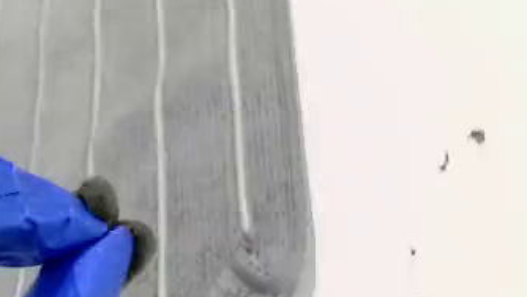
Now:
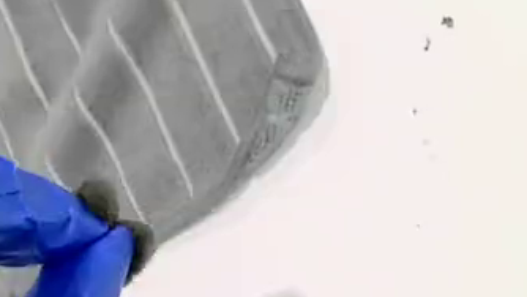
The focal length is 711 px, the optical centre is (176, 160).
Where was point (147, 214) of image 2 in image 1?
out of view
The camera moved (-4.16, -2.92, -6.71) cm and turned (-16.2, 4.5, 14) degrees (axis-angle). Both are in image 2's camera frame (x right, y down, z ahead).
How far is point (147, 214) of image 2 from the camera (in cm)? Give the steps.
In image 1: out of view, so can't triangulate
Depth by eye ~ 26.3 cm
